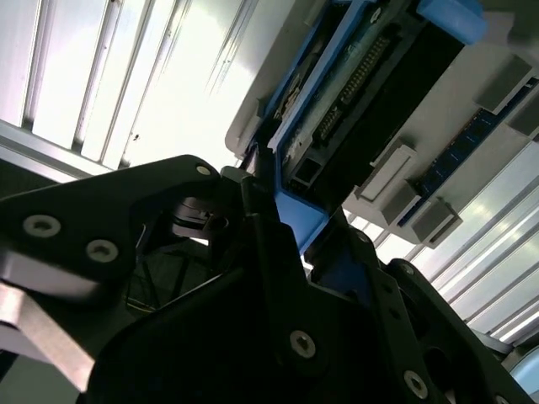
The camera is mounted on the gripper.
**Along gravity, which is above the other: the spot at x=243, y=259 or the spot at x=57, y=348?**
spot at x=57, y=348

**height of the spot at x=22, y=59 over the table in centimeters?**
0.0

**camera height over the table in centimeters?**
25.7

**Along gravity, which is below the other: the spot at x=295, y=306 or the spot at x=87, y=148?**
spot at x=87, y=148

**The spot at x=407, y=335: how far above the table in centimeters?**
20.5

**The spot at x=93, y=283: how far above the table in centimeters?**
21.4

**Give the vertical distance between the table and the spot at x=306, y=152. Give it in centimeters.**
15.5

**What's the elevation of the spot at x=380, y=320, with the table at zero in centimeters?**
20.3

